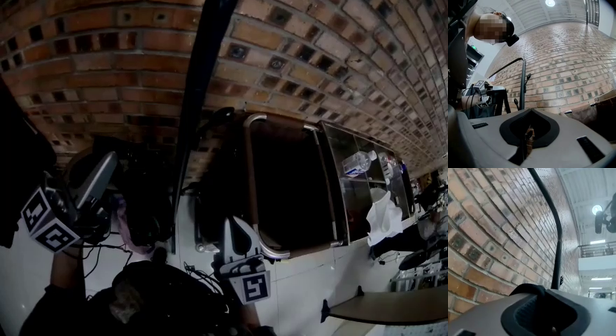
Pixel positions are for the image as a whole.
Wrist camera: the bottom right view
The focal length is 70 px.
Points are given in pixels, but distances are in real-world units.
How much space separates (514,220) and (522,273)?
0.997 ft

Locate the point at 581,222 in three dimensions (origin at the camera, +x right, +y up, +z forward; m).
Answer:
(3.260, 2.053, 4.009)

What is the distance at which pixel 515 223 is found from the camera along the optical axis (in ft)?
1.312

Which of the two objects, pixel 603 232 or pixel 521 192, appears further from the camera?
pixel 603 232

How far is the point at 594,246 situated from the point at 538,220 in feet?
14.556

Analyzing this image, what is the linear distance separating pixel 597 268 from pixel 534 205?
3644mm

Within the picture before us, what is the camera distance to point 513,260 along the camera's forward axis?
1.217 ft

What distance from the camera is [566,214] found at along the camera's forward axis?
1734 millimetres

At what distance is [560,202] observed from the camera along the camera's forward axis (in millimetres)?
1436

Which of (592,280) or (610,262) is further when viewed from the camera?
(592,280)

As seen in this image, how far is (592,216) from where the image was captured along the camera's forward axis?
3380 mm

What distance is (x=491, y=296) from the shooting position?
10.35 inches

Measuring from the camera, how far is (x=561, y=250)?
0.264 metres

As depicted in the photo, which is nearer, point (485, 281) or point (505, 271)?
point (485, 281)

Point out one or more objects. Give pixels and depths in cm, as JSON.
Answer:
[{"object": "thin pole", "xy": [555, 213], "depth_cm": 30.2}]

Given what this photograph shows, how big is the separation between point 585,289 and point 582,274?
2.742 meters

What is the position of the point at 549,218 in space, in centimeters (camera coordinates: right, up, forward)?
(19.0, 38.3, 77.0)

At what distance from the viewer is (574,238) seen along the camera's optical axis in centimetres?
263.1
